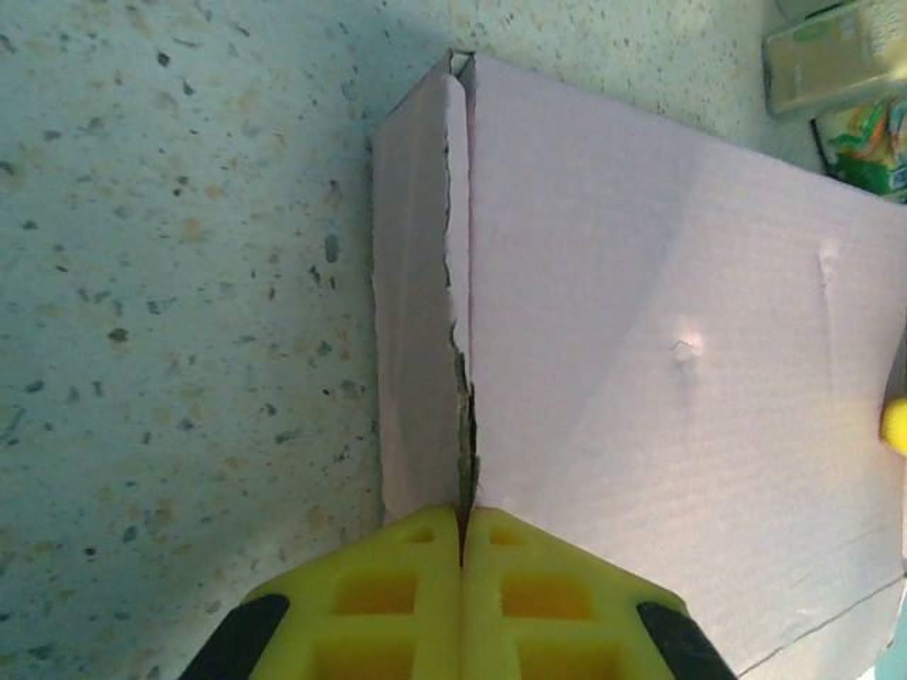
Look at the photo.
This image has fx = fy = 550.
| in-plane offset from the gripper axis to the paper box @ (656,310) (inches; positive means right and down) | (1.6, -1.0) |
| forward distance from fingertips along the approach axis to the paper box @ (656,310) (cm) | 4.1 |
